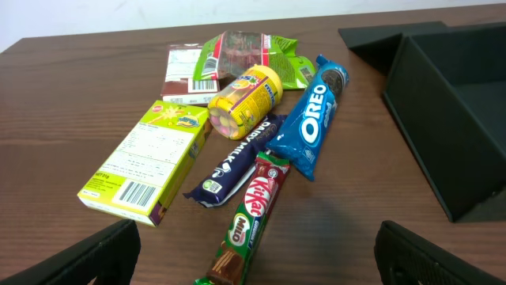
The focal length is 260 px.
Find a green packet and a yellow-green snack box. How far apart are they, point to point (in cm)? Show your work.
Green packet: at (238, 50), depth ≈ 39.6 cm
Yellow-green snack box: at (130, 188), depth ≈ 23.9 cm
Offset across the image ≈ 20.7 cm
Depth offset = 39.6 − 23.9 = 15.7 cm
Straight-line distance = √(offset across the image² + depth offset²) = √(20.7² + 15.7²) = 26.0 cm
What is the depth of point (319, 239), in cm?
22.2
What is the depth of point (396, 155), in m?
0.279
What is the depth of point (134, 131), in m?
0.291
